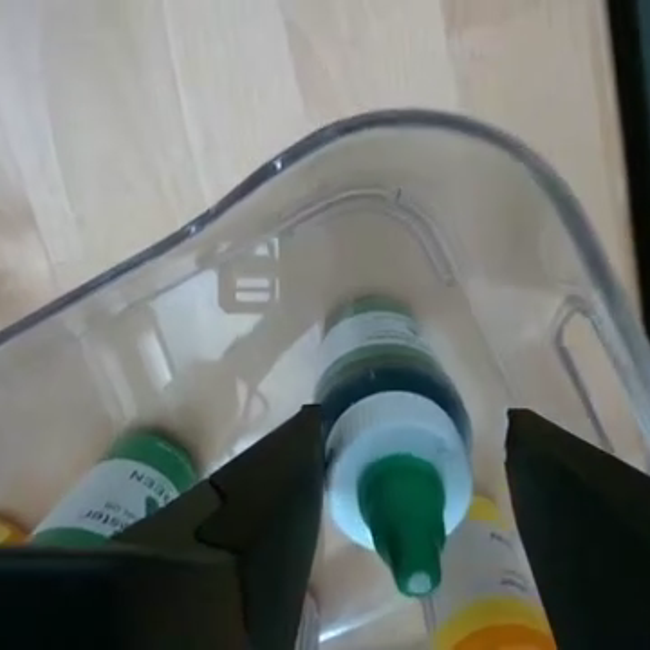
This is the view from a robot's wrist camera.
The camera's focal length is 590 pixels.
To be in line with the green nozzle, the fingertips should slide 0.4 cm to the left.
